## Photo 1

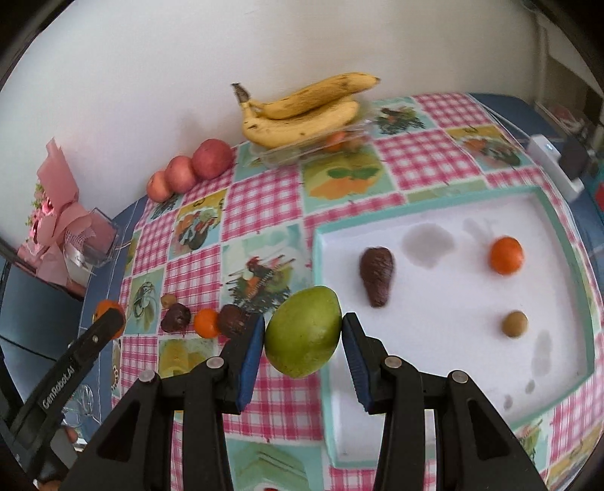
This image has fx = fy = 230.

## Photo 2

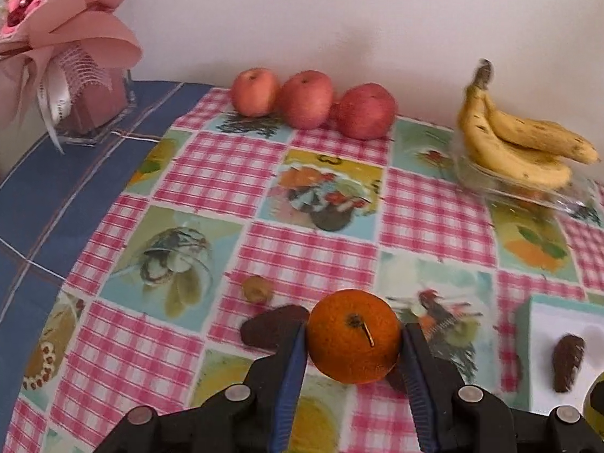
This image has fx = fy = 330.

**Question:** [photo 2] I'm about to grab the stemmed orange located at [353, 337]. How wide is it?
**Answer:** about 32 mm

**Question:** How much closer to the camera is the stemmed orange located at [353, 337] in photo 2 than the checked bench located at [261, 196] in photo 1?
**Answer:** 223 mm

